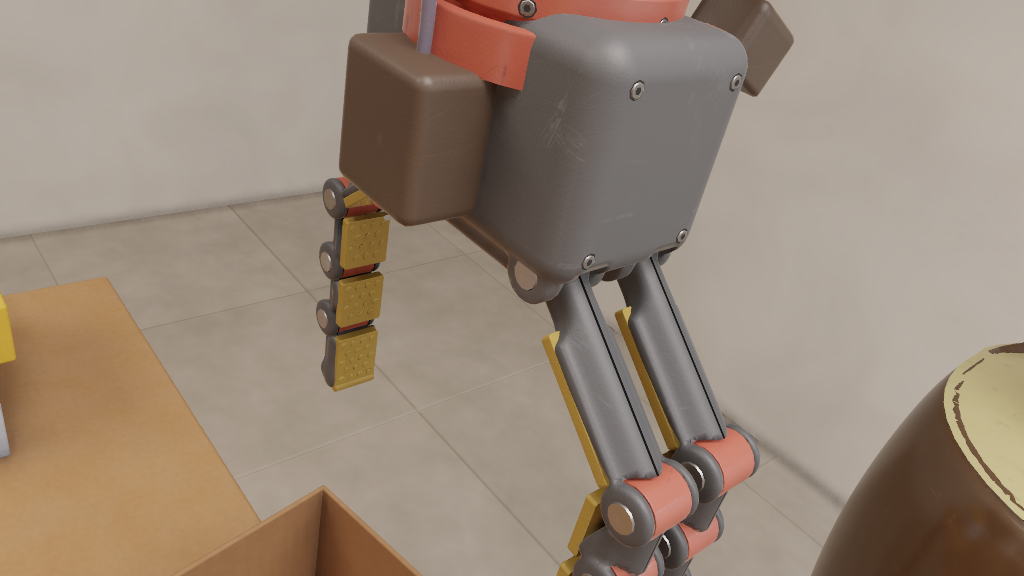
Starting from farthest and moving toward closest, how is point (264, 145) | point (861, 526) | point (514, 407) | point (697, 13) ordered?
1. point (264, 145)
2. point (514, 407)
3. point (861, 526)
4. point (697, 13)

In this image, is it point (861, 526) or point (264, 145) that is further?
point (264, 145)

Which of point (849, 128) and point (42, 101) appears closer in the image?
point (849, 128)

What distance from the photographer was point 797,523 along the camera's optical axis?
6.184 ft

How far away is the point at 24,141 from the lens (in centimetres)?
214.5

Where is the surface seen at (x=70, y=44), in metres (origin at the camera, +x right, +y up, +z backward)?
(-1.203, 0.663, -2.094)

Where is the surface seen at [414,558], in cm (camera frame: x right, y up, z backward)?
(-20.1, -55.7, -158.4)

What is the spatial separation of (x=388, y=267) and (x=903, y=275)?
59.32 inches

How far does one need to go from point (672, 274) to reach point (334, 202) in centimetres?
203.2

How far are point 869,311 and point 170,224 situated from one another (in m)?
2.072

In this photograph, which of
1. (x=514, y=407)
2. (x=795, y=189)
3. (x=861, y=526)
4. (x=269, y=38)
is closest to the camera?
(x=861, y=526)

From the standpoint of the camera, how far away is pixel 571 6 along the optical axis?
0.519ft

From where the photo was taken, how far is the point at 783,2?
1.810m

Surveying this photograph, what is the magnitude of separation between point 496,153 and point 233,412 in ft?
5.949

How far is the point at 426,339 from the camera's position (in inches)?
87.59

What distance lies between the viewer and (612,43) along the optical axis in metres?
0.149

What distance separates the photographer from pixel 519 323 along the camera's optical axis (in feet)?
7.834

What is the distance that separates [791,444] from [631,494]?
2.047 metres

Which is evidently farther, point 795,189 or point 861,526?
point 795,189

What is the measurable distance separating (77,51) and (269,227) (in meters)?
0.751

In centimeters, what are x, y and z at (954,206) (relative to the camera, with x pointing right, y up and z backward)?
(93.4, 17.2, -162.2)

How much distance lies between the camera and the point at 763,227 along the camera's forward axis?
1.977 metres

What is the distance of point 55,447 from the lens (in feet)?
2.377
